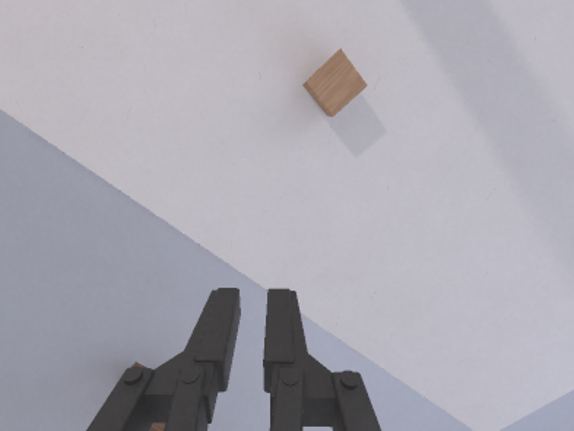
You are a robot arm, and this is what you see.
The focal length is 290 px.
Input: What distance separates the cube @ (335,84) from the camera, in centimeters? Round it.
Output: 23 centimetres.
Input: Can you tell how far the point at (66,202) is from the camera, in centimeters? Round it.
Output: 120 centimetres.
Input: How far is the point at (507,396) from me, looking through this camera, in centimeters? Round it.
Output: 41 centimetres.
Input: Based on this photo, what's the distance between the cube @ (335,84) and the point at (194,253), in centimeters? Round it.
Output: 121 centimetres.
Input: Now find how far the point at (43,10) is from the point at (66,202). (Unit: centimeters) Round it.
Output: 124 centimetres.
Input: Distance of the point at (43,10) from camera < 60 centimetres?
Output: Yep.
